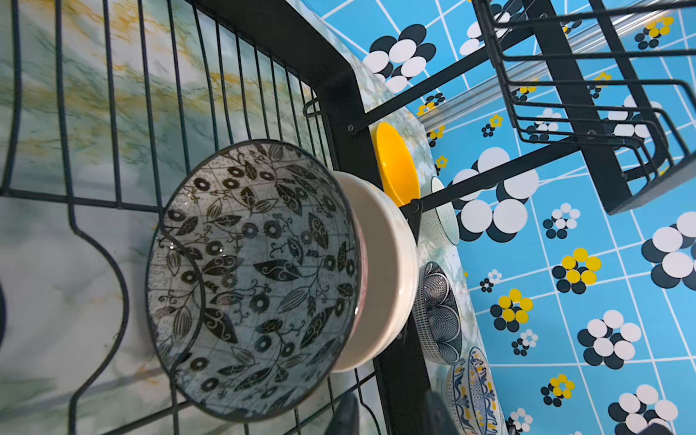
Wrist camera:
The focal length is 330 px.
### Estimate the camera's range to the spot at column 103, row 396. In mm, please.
153 mm

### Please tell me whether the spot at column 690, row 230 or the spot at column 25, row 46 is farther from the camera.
the spot at column 690, row 230

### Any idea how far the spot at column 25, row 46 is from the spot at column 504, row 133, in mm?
800 mm

